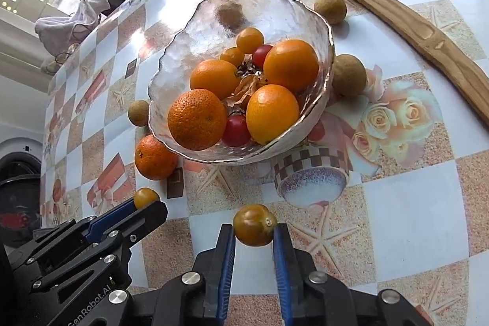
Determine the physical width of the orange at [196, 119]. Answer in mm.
I'd estimate 35 millimeters.
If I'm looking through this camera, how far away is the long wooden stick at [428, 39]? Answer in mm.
I'd say 115 millimeters.
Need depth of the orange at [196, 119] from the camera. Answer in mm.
I'd estimate 130 millimeters.
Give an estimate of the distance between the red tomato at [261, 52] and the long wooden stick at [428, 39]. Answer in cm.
12.1 centimeters
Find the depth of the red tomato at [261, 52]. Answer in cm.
Maybe 15.5 centimeters.
